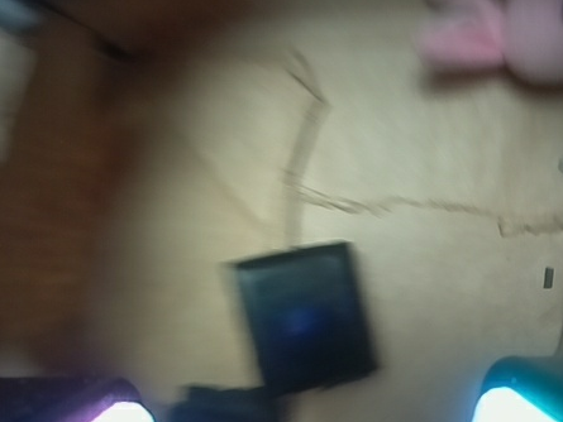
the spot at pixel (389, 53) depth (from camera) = 162 millimetres.
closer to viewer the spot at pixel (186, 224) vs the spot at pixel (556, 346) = The spot at pixel (556, 346).
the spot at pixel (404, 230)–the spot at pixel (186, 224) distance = 91 millimetres.
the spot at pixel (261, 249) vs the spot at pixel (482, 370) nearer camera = The spot at pixel (482, 370).
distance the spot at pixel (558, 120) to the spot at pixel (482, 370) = 92 millimetres.
